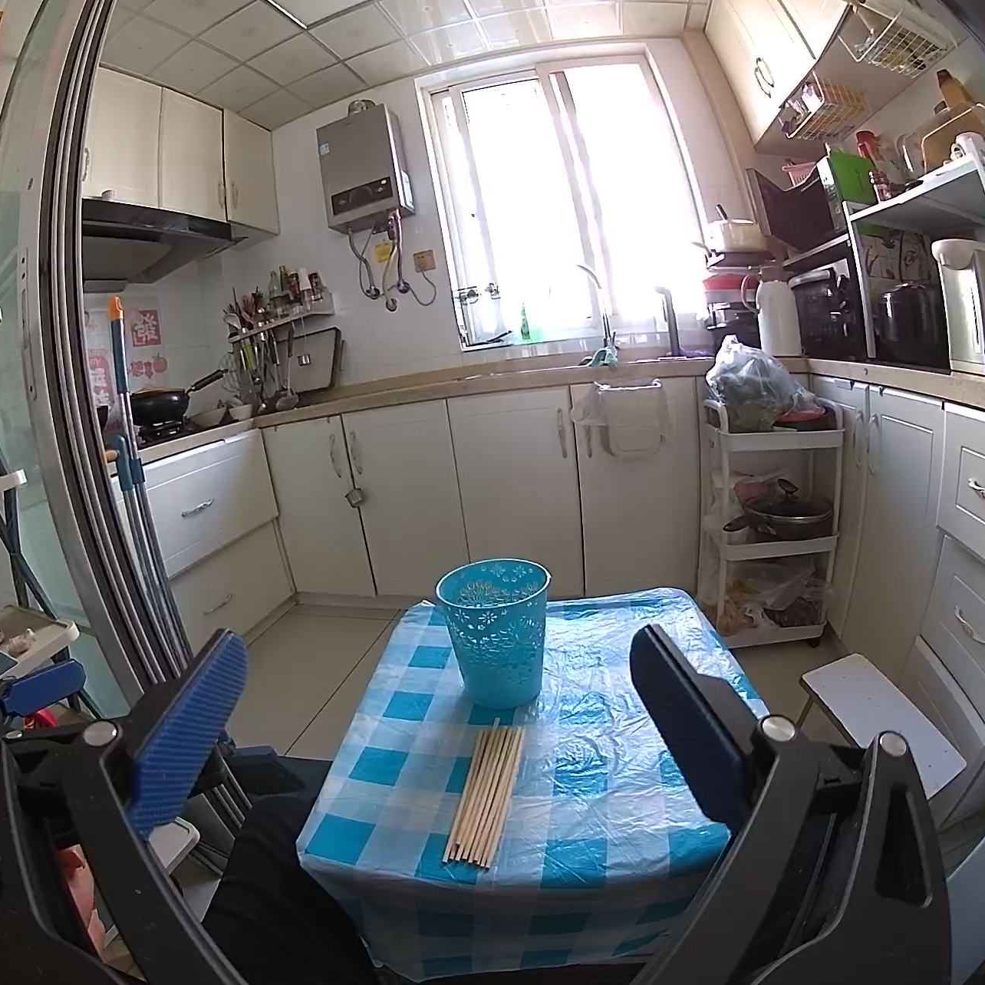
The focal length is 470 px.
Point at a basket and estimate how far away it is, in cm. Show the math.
Location: (479, 591)
Endpoints: (449, 634), (545, 634)
Apparent size = 545 - 449 = 96 px
Physical size ≈ 11.1 cm
Depth = focal length · physical size / apparent size = 470 · 11.1 / 96 = 54.3 cm
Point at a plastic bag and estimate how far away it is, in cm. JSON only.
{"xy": [747, 380], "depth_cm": 88.8}
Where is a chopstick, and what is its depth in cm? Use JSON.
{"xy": [479, 820], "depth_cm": 37.4}
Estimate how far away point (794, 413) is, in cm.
85.9
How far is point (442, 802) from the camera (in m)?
0.405
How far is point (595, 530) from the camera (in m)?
1.351
